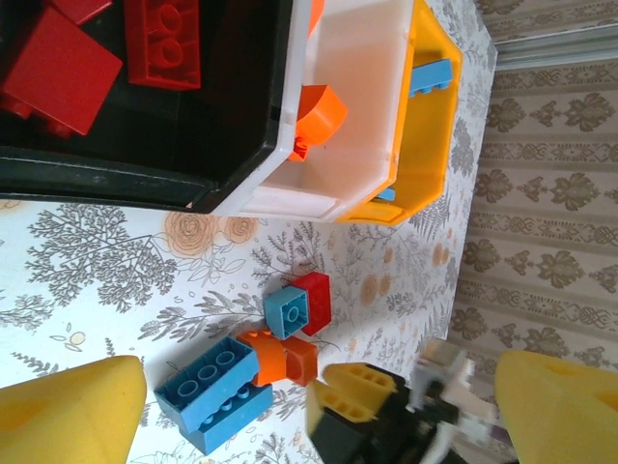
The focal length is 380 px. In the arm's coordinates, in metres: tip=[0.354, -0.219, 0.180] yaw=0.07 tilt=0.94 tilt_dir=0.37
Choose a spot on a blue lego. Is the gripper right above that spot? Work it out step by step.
Blue lego: pixel (213, 391)
Going straight down, the gripper lands at: (67, 262)
Error right in the image ≈ 0.062 m
Error up in the image ≈ -0.099 m
Image right, in the arm's axes = (cos(yaw), sin(yaw)) = (cos(0.07), sin(0.07)) = (0.998, 0.070)
Image up, in the arm's axes = (-sin(yaw), cos(yaw)) = (-0.070, 0.998)
Move = error right × image right + error up × image up = 0.062 × (0.998, 0.070) + (-0.099) × (-0.070, 0.998) = (0.069, -0.094) m
New position = tip + move = (0.354, -0.219) + (0.069, -0.094) = (0.423, -0.313) m
Length of the move = √(0.069² + (-0.094)²) = 0.117 m
Lined up (within 0.02 m)? 0.117 ≥ 0.02, so no
